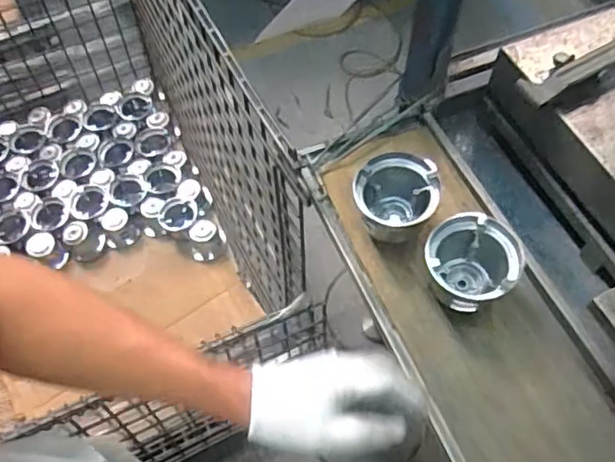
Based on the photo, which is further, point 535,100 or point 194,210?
point 194,210

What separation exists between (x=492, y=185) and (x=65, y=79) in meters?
1.223

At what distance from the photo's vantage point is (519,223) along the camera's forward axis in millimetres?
775

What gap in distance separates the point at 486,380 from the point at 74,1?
4.220 ft

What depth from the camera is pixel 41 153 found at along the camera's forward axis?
4.903ft

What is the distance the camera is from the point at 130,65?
1640mm

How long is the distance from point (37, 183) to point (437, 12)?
1.135 m

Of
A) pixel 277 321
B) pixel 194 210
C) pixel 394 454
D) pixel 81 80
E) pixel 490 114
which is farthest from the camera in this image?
pixel 81 80

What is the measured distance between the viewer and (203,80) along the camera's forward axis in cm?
96.8

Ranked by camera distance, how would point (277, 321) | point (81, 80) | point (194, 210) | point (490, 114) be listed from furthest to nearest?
point (81, 80) → point (194, 210) → point (277, 321) → point (490, 114)

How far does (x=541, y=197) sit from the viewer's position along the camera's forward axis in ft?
2.575

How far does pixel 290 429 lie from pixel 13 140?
1.365 m

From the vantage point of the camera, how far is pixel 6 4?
54.58 inches

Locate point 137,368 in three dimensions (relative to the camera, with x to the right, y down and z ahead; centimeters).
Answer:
(-12.7, 10.3, 44.0)

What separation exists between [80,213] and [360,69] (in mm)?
964

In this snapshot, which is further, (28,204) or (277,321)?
(28,204)

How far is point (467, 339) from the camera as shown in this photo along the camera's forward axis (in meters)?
0.626

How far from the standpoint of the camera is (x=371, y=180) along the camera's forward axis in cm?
65.8

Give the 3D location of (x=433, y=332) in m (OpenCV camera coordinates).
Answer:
(0.135, 0.109, 0.633)

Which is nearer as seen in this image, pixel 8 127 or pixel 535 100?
pixel 535 100

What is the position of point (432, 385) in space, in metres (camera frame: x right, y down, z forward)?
(0.127, 0.157, 0.599)

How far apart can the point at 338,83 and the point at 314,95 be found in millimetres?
90

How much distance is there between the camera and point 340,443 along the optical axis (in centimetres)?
44.6
